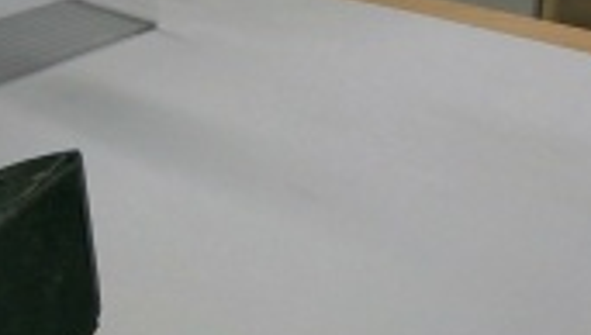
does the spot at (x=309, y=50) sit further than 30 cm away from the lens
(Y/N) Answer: Y
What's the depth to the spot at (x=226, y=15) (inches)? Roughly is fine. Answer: 20 in
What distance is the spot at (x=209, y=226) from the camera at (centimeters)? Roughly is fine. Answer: 30 cm
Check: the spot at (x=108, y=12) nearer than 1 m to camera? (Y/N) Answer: Y
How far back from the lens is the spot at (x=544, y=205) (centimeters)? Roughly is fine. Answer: 30 cm
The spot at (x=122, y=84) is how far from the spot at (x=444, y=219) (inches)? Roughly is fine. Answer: 8 in
